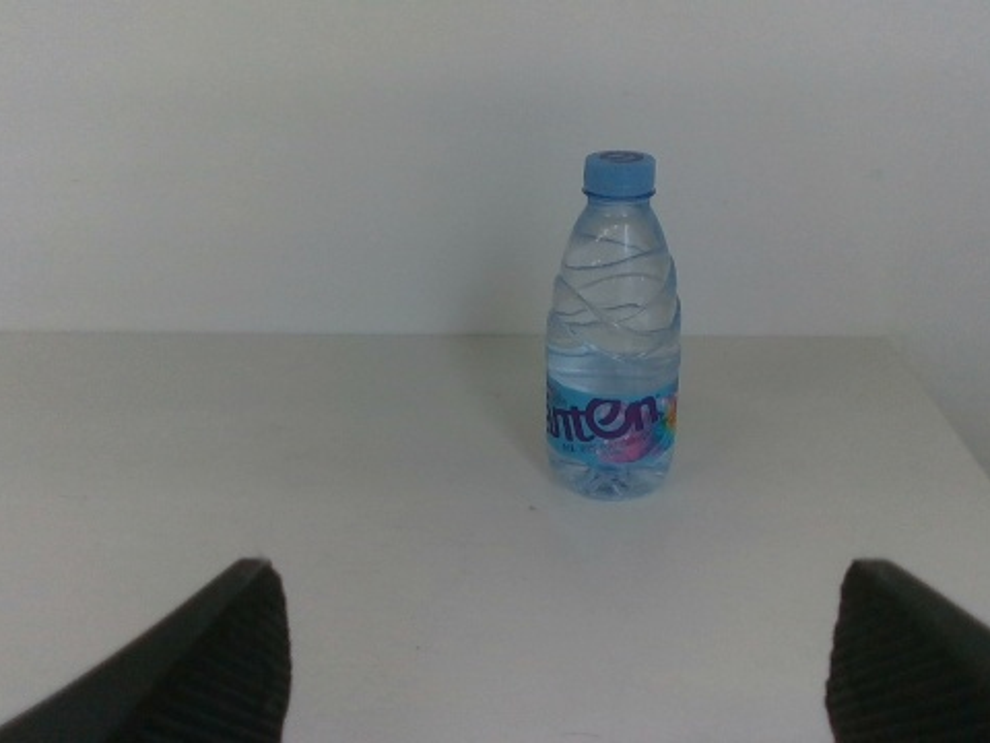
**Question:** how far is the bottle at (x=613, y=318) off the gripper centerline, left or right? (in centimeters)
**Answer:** Approximately 3.7 cm to the right.

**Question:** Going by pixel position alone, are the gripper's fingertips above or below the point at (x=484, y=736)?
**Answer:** The gripper's fingertips appear above the point at (x=484, y=736) in the image.

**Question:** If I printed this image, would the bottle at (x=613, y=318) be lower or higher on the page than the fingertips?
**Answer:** In the image, the bottle at (x=613, y=318) appears higher than the fingertips.

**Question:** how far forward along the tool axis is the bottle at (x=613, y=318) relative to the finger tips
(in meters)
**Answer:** Still 0.308 m.

